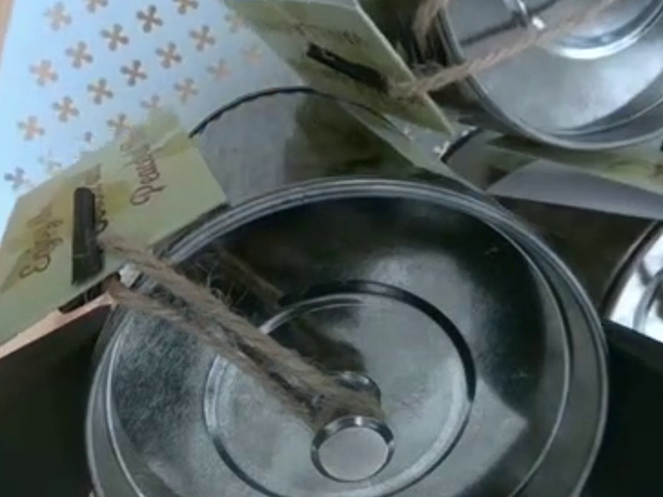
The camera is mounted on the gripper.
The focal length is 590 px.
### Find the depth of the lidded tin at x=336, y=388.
about 8.3 cm

